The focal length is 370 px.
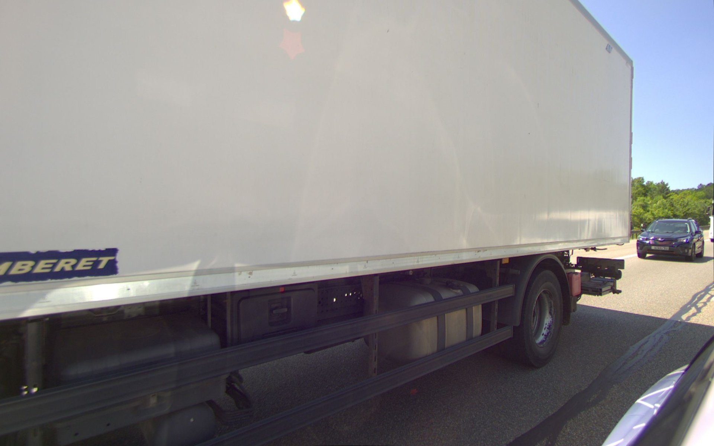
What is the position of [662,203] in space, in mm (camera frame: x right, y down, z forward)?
(60559, -2908, 72026)

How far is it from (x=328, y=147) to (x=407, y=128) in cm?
79

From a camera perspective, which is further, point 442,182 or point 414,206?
point 442,182

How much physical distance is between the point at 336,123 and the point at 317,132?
0.42 feet

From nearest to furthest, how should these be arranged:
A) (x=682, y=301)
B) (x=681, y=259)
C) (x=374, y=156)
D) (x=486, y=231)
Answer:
(x=374, y=156), (x=486, y=231), (x=682, y=301), (x=681, y=259)

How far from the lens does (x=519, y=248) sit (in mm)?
3424

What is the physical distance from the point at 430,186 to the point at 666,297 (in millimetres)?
7757

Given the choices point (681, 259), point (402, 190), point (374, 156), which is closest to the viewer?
point (374, 156)

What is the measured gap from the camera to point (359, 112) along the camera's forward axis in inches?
77.2

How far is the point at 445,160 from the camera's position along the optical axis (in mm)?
2640

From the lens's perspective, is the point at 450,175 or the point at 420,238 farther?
the point at 450,175

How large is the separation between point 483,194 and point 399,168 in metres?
1.13

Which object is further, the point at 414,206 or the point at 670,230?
the point at 670,230

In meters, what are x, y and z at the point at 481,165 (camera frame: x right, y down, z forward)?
(1.03, -0.41, 2.95)

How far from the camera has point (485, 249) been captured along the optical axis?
300cm

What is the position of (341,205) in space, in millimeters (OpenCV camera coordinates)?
(-60, -70, 2015)

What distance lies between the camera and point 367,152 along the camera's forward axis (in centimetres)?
214

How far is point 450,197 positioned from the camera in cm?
268

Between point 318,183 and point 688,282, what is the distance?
11451mm

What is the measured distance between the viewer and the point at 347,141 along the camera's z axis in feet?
6.07

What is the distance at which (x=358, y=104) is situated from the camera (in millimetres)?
1944

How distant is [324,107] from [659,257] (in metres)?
19.2

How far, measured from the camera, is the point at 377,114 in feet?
6.71
